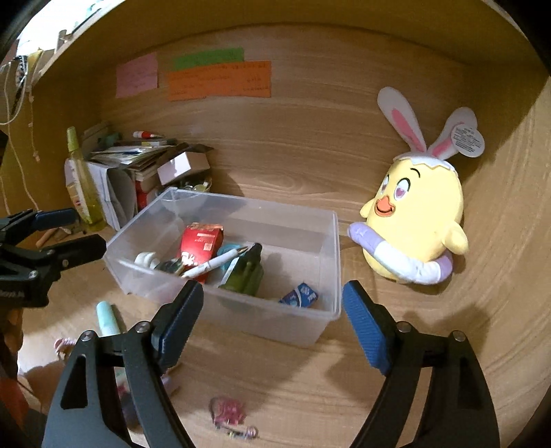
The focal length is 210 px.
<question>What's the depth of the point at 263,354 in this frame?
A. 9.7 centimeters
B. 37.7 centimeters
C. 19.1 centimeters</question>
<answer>C</answer>
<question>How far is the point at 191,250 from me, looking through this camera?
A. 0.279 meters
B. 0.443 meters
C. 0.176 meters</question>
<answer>A</answer>
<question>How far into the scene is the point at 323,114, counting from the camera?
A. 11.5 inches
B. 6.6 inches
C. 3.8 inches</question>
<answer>A</answer>
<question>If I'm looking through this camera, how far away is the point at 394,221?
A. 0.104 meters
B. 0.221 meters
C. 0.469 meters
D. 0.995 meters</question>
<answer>B</answer>
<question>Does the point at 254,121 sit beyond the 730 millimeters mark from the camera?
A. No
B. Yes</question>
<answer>A</answer>
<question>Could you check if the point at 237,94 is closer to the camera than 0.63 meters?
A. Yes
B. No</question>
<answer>A</answer>
